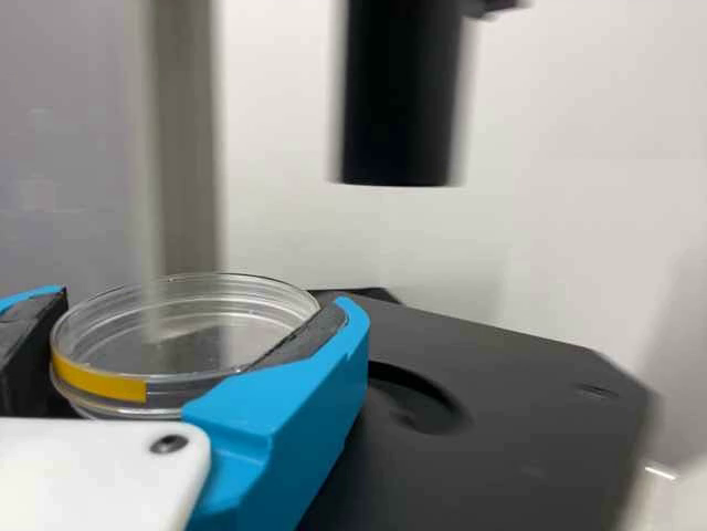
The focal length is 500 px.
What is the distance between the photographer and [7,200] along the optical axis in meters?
0.364

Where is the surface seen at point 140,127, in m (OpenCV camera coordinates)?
(-0.110, -0.071, 0.259)

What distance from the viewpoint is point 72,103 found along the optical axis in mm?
365

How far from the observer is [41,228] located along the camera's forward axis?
38.2 cm

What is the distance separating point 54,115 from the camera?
0.362 meters

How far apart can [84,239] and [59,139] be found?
7.8 cm

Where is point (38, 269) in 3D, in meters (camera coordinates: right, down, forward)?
(-0.245, 0.004, 0.389)

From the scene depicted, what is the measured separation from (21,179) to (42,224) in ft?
0.116

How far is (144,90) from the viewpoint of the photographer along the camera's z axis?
252mm

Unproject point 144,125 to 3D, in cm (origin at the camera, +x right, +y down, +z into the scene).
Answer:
(-10.8, -7.2, 25.9)

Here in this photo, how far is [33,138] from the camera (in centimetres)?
36.0

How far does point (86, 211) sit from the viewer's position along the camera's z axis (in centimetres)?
39.4

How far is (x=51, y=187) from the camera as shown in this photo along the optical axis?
1.234 ft

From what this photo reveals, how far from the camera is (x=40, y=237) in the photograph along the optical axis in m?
0.383
